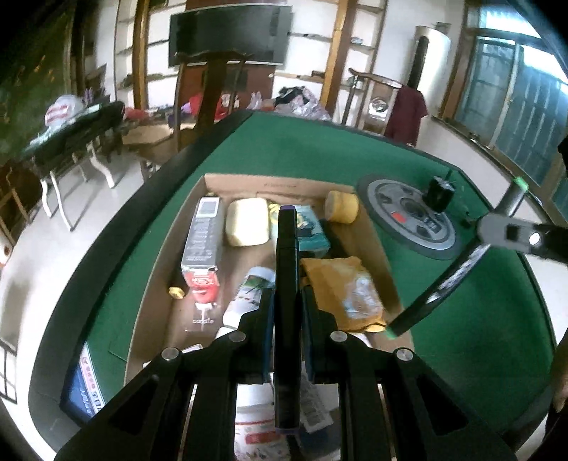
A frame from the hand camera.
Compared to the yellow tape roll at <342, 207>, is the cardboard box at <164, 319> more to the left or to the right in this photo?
Left
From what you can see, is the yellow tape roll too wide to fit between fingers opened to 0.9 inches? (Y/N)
Y
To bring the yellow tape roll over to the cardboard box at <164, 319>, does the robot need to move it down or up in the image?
Down
